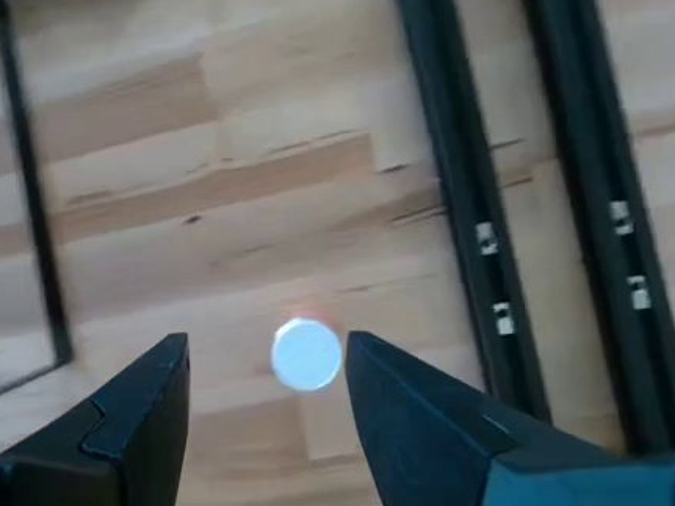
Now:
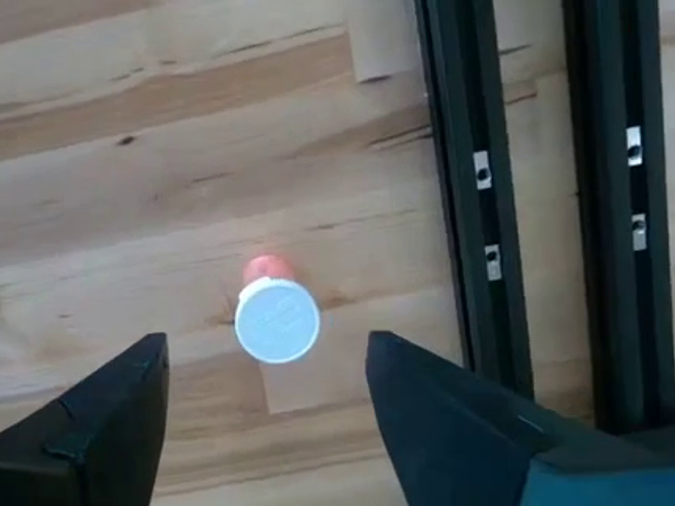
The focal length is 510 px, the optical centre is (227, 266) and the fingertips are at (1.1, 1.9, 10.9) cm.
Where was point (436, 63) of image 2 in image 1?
[440, 153]
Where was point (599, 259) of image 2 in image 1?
[609, 320]
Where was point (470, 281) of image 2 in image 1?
[485, 335]
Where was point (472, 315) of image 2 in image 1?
[489, 367]
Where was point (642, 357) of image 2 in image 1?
[665, 412]
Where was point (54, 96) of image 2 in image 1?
[138, 186]
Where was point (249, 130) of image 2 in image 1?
[291, 210]
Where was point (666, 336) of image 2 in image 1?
out of view
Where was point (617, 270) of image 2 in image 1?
[623, 328]
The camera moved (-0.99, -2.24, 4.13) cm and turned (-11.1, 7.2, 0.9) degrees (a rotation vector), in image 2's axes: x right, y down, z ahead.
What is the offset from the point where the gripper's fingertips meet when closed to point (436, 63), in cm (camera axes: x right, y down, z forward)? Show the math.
In image 1: (440, 153)
Lens distortion: small
Corrected for the turn = (440, 153) rotated by (11.1, -7.2, -0.9) degrees = (376, 48)
Parallax in x = 376 - 436 = -60 px
Pixels from centre = 376 - 227 = 149 px
Depth = (focal length * move right - pixels from centre * move ahead) / parallax = (510 * (-0.99) - 149 * 4.13) / (-60) = (-504.9 - 615.37) / (-60) = -1120.27 / (-60) = 18.7 cm
Right of the camera = (x - centre x) * depth / focal length = (436 - 227) * 18.7 / 510 = 7.7 cm
Down from the camera = (y - centre y) * depth / focal length = (63 - 266) * 18.7 / 510 = -7.4 cm
From the fingertips = (right, down, depth) - fingertips = (7.7, -7.4, 18.7) - (1.1, 1.9, 10.9) = (6.6, -9.3, 7.8) cm
Between the fingers? no
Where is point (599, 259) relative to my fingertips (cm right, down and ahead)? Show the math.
In image 1: (609, 320)
Lens distortion: small
Corrected for the turn = (609, 320) rotated by (11.1, -7.2, -0.9) degrees = (517, 215)
Parallax in x = 517 - 599 = -82 px
Pixels from centre = 517 - 227 = 290 px
Depth = (focal length * move right - pixels from centre * move ahead) / parallax = (510 * (-0.99) - 290 * 4.13) / (-82) = (-504.9 - 1197.7) / (-82) = -1702.6 / (-82) = 20.8 cm
Right of the camera: about 15.4 cm
Down from the camera: about -0.3 cm
From the fingertips = (right, down, depth) - fingertips = (15.4, -0.3, 20.8) - (1.1, 1.9, 10.9) = (14.3, -2.2, 9.9) cm
Between the fingers? no
